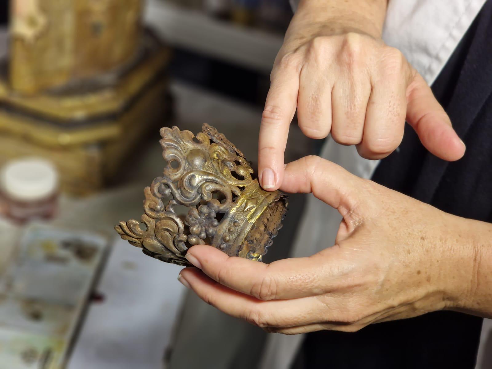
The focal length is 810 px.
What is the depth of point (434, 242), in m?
0.44
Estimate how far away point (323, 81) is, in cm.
44.7
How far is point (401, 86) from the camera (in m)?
0.45
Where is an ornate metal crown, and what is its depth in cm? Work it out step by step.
Position in the image: (206, 200)
Edge pixels: (116, 226), (286, 204)
Apparent span = √((286 - 116)² + (226 - 204)²) = 171 px
Real span ≈ 9.7 cm
Distance = focal length × real span / apparent span = 810 × 9.7 / 171 = 45.9 cm
